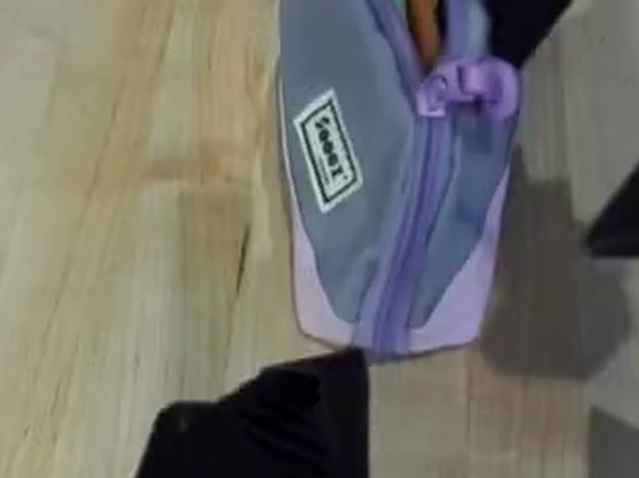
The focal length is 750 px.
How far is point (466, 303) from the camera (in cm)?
27.5
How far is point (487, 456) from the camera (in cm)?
27.6
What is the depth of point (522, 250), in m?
0.311
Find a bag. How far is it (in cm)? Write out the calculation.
Location: (392, 167)
Edges: (400, 3), (400, 355)
Size in pixels = 355 - 3 = 352 px
True size ≈ 11.6 cm
Distance from the camera = focal length * true size / size in pixels = 750 * 11.6 / 352 = 24.7 cm
